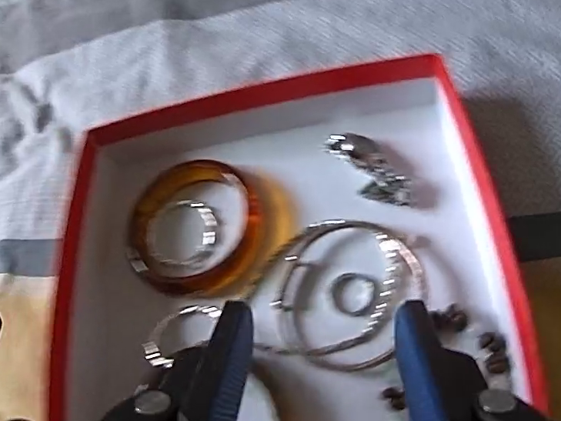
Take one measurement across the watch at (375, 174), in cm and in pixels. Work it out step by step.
Real size ≈ 5.2 cm
Edge pixels: (337, 133), (404, 206)
Apparent size = sqrt((404 - 337)^2 + (206 - 133)^2) = 99 px
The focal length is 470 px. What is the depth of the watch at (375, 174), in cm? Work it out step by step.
Depth = focal length * real size / apparent size = 470 * 5.2 / 99 = 24.7 cm
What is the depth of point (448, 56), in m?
0.267
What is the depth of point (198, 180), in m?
0.258
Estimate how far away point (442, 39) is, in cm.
27.5
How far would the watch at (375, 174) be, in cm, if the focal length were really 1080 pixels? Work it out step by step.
Depth = focal length * real size / apparent size = 1080 * 5.2 / 99 = 56.7 cm
